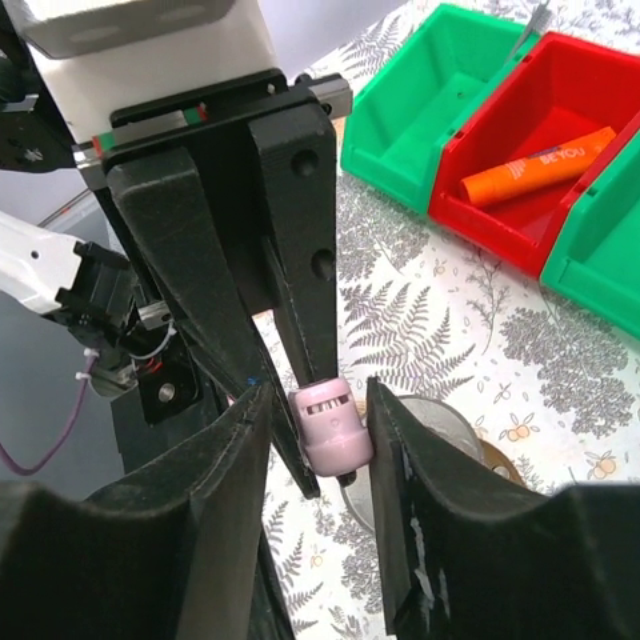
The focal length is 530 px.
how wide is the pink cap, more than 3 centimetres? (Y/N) N
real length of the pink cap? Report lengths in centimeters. 2.3
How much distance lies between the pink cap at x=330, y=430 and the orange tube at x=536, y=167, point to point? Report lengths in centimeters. 40.3
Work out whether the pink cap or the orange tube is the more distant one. orange tube
